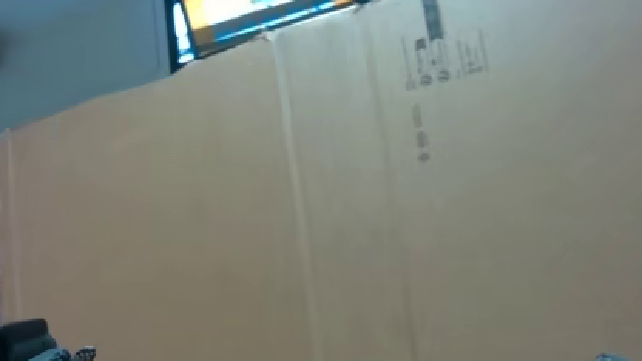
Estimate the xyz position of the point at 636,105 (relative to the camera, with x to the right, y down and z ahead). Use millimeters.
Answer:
(365, -87, 561)

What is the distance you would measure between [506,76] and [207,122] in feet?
1.527

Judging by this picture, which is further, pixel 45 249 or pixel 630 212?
pixel 45 249

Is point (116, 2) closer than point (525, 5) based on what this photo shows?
No

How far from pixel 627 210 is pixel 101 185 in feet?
2.738

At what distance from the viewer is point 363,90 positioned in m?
0.710

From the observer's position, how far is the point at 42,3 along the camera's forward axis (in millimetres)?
2760

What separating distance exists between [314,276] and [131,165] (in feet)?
1.314

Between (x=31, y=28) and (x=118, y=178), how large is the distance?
101.88 inches

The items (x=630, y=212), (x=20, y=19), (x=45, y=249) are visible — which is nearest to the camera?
(x=630, y=212)

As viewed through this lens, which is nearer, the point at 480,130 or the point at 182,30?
the point at 480,130

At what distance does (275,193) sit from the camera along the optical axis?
75.8 cm

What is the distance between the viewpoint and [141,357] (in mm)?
847

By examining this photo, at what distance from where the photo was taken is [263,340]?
74.4 centimetres

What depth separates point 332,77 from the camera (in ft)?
2.403

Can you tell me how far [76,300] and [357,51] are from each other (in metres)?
0.675

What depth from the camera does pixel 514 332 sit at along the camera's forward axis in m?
0.594

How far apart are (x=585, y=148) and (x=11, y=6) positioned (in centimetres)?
311.2

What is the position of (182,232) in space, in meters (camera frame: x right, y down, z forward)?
(-0.225, 0.085, 0.830)

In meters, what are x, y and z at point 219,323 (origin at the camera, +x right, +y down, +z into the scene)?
(-0.156, 0.222, 0.781)

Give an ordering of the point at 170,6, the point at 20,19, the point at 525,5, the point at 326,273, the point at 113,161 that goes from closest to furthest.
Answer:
the point at 525,5 → the point at 326,273 → the point at 113,161 → the point at 170,6 → the point at 20,19

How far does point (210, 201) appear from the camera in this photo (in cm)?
80.9

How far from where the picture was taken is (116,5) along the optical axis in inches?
106.71
